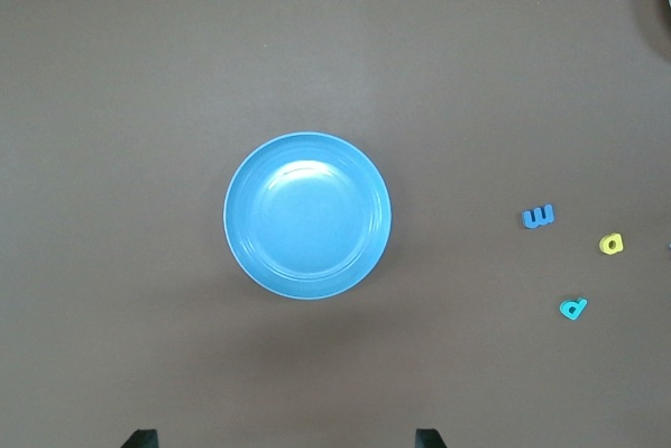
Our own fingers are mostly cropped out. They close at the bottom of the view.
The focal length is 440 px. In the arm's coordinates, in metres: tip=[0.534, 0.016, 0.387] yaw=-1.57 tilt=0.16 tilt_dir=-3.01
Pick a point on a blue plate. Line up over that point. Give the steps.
Blue plate: at (308, 210)
Spot straight below the gripper: (300, 247)
Offset right in the picture ≈ 0.011 m
Offset up in the picture ≈ 0.045 m
Picture right, in the arm's axes = (cos(yaw), sin(yaw)) = (cos(-1.57), sin(-1.57)) = (0.001, -1.000)
Picture up, in the arm's axes = (-sin(yaw), cos(yaw)) = (1.000, 0.001)
Move = offset right × picture right + offset up × picture up = 0.011 × (0.001, -1.000) + 0.045 × (1.000, 0.001) = (0.045, -0.011) m
New position = tip + move = (0.534, 0.016) + (0.045, -0.011) = (0.579, 0.005) m
Length of the move = √(0.045² + (-0.011)²) = 0.046 m
Already lined up (within 0.02 m)? 0.046 ≥ 0.02, so no
